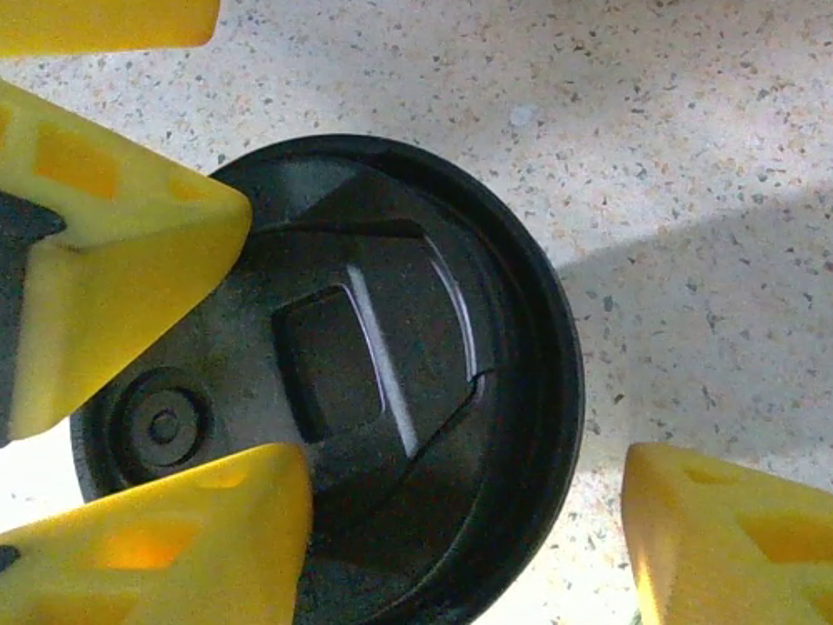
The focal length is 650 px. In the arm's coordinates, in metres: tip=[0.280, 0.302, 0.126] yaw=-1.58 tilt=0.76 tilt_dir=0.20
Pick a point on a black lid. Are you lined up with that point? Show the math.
Black lid: pixel (369, 362)
Where the gripper would land if lowered straight down: (463, 477)
Gap right in the picture ≈ -0.013 m
Gap up in the picture ≈ 0.016 m
Picture right, in the arm's axes = (cos(yaw), sin(yaw)) = (cos(-1.58), sin(-1.58)) = (-0.009, -1.000)
Picture up, in the arm's axes = (-sin(yaw), cos(yaw)) = (1.000, -0.009)
Move = gap right × picture right + gap up × picture up = -0.013 × (-0.009, -1.000) + 0.016 × (1.000, -0.009) = (0.016, 0.013) m
Target = tip + move = (0.280, 0.302) + (0.016, 0.013) = (0.296, 0.315) m
Length of the move = √(0.016² + 0.013²) = 0.021 m
Lined up (within 0.02 m)? 0.021 ≥ 0.02, so no
